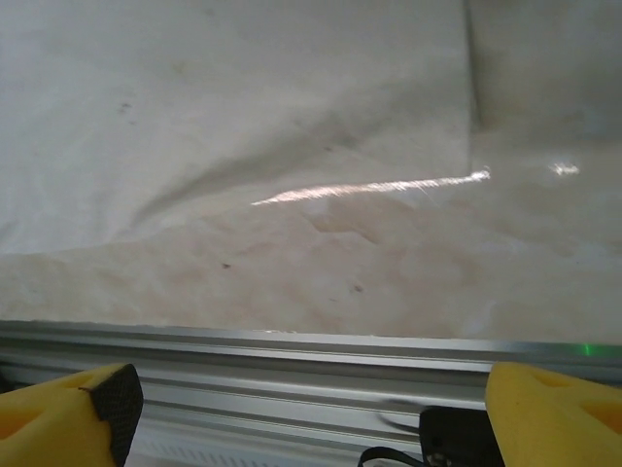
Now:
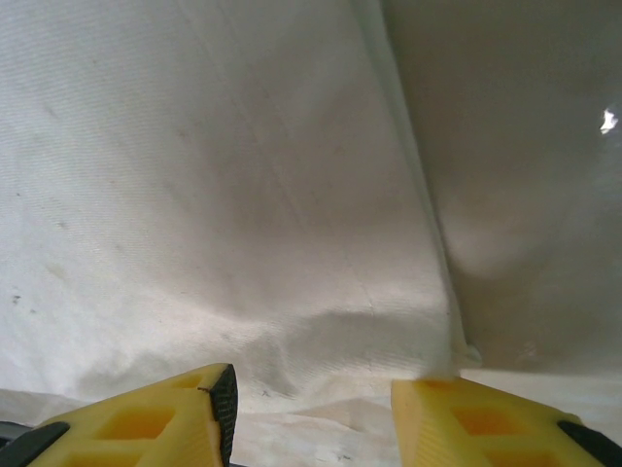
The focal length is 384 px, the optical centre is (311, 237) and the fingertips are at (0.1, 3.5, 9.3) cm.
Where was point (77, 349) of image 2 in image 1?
[153, 169]
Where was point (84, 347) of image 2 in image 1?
[161, 165]
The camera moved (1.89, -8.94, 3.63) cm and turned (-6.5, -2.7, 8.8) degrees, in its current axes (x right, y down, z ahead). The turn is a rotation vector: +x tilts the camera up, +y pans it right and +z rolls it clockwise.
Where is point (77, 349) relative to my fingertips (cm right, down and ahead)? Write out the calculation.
Match in image 1: (153, 169)
Lens distortion: small
With the camera's turn undone = (153, 169) rotated by (6.5, 2.7, -8.8) degrees = (159, 149)
Disparity in y = 149 - 349 = -200 px
Pixels from centre = 149 - 237 = -88 px
Depth = (focal length · move down - pixels from centre · move ahead) / disparity = (384 · (-8.94) - (-88) · 3.63) / (-200) = (-3432.96 - (-319.44)) / (-200) = -3113.52 / (-200) = 15.6 cm
Right of the camera = (x - centre x) · depth / focal length = (77 - 311) · 15.6 / 384 = -9.5 cm
Down from the camera = (y - centre y) · depth / focal length = (349 - 237) · 15.6 / 384 = 4.5 cm
From the fingertips = (right, down, depth) - fingertips = (-9.5, 4.5, 15.6) - (0.1, 3.5, 9.3) = (-9.6, 1.0, 6.3) cm
Is that point where the fingertips would close? no
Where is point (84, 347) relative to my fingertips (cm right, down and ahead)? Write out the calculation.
Match in image 1: (161, 165)
Lens distortion: small
With the camera's turn undone = (161, 165) rotated by (6.5, 2.7, -8.8) degrees = (165, 144)
Disparity in y = 144 - 347 = -203 px
Pixels from centre = 144 - 237 = -93 px
Depth = (focal length · move down - pixels from centre · move ahead) / disparity = (384 · (-8.94) - (-93) · 3.63) / (-203) = (-3432.96 - (-337.59)) / (-203) = -3095.37 / (-203) = 15.2 cm
Right of the camera = (x - centre x) · depth / focal length = (84 - 311) · 15.2 / 384 = -9.0 cm
Down from the camera = (y - centre y) · depth / focal length = (347 - 237) · 15.2 / 384 = 4.4 cm
From the fingertips = (right, down, depth) - fingertips = (-9.0, 4.4, 15.2) - (0.1, 3.5, 9.3) = (-9.1, 0.9, 5.9) cm
Is that point where the fingertips would close? no
